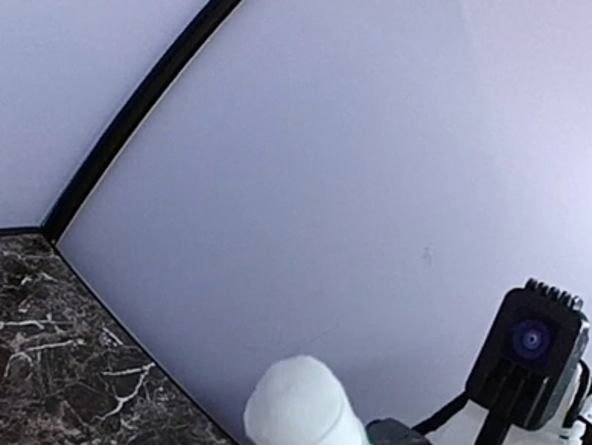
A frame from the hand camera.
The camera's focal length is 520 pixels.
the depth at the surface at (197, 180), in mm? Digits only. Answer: 829
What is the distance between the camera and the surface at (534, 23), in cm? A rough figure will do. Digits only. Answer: 69
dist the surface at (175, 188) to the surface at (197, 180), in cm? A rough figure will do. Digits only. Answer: 4
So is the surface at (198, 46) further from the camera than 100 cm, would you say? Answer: no
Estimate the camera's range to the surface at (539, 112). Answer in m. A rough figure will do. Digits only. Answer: 0.69
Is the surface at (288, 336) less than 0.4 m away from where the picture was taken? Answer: no
